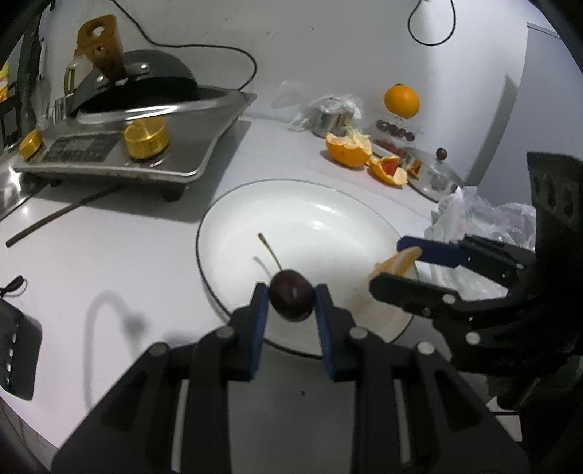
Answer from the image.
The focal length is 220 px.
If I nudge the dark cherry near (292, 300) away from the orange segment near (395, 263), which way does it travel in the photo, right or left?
left
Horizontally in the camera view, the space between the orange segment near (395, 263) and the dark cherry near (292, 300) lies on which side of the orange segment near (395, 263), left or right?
left
